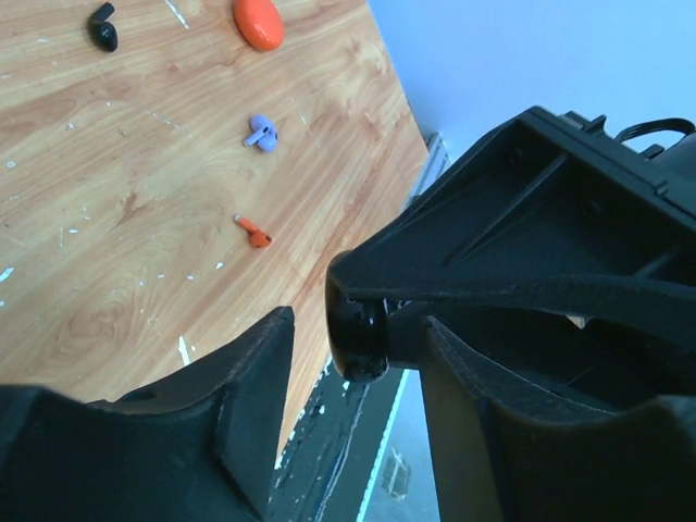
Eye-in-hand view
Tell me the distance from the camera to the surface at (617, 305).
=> 10.7 cm.
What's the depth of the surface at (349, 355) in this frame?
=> 13.8 cm.
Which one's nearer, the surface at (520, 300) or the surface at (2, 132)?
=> The surface at (520, 300).
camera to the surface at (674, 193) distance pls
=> 11.1 cm.
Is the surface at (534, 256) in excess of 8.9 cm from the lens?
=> Yep.
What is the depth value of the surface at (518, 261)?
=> 12.4 cm.
